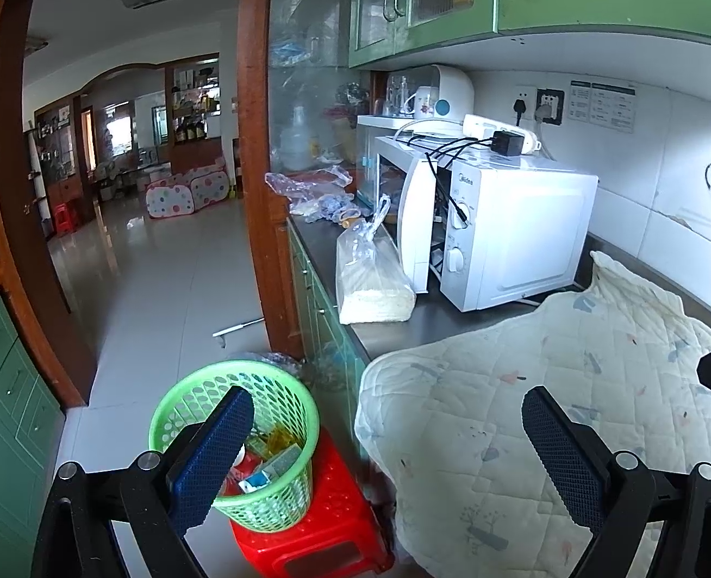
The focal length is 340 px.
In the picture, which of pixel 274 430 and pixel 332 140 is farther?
pixel 332 140

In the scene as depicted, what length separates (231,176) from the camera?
4213mm

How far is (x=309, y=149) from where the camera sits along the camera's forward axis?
1.174 m

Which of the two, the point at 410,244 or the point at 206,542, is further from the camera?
the point at 206,542

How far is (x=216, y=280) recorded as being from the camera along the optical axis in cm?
225.5

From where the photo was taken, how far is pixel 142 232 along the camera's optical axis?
3264 mm

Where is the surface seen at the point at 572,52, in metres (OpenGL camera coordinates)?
(0.337, 0.391, -0.354)

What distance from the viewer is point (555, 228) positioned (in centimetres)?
50.6

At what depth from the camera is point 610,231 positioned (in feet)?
1.808

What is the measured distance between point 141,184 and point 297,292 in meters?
5.475

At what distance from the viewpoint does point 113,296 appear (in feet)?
6.863

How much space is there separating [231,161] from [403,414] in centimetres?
457.3

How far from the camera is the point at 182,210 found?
142.76 inches

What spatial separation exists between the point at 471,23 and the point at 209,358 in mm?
1680

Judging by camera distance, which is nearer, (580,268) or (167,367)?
(580,268)

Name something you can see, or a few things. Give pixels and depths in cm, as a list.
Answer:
- white microwave (520,236): 48.9 cm
- red stool (330,530): 50.9 cm
- green basket (184,405): 49.6 cm
- tabletop (385,326): 53.6 cm
- power strip (476,126): 60.2 cm
- quilted cloth (494,433): 33.9 cm

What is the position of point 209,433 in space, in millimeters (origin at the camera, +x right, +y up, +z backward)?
(-43, -41, -84)

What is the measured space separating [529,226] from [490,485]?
397mm
